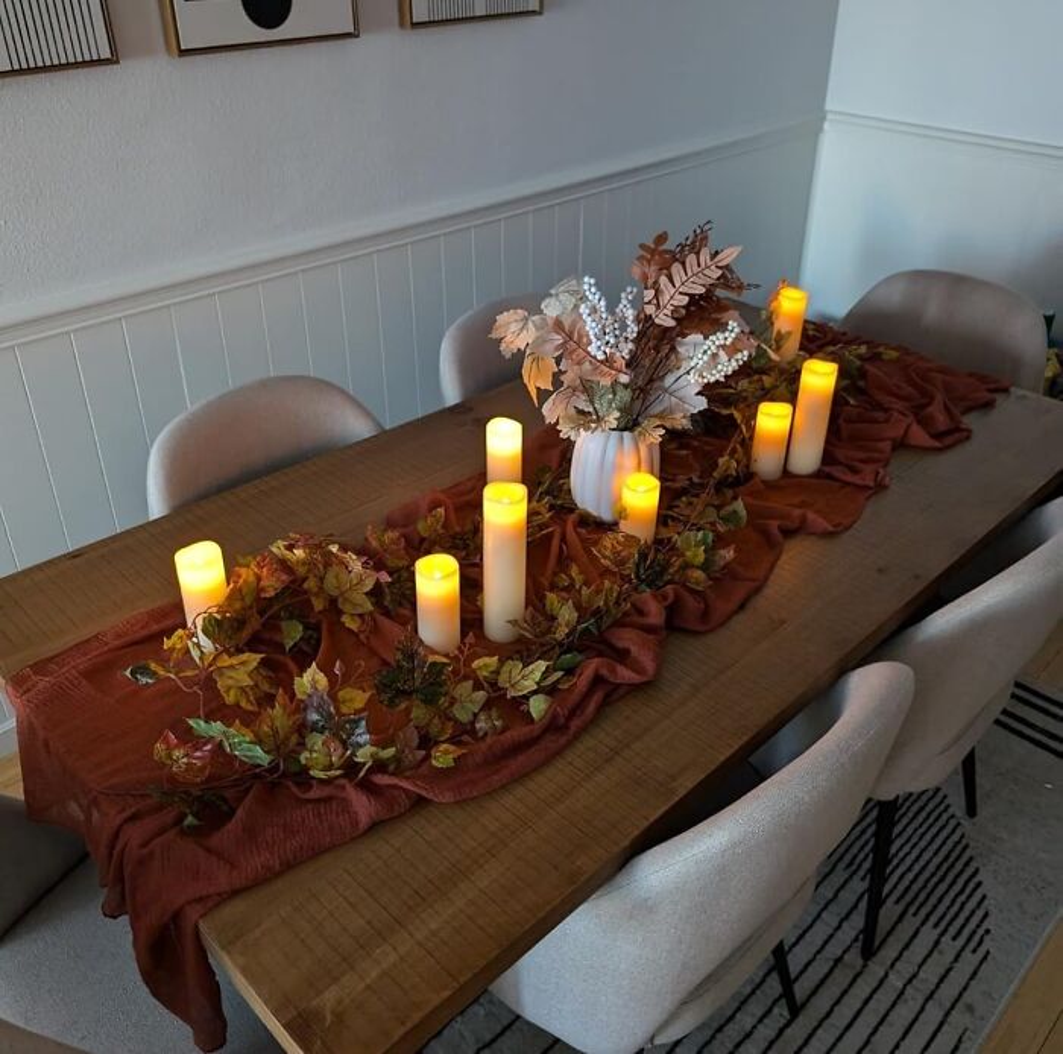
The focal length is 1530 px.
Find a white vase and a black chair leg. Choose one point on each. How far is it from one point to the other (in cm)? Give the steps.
White vase: pixel (608, 468), depth ≈ 232.2 cm
Black chair leg: pixel (878, 874), depth ≈ 254.4 cm
Gap across the image ≈ 80.7 cm
Depth gap = 254.4 - 232.2 = 22.2 cm
Distance = √(gap across the image² + depth gap²) = √(80.7² + 22.2²) = 83.7 cm
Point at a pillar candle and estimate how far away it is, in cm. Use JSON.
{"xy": [504, 558], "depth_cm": 207.3}
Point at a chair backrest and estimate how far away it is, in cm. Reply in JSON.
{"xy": [251, 438], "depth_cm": 261.3}
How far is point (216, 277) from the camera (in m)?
2.993
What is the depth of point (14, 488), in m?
2.857
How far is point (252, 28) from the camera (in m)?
2.825
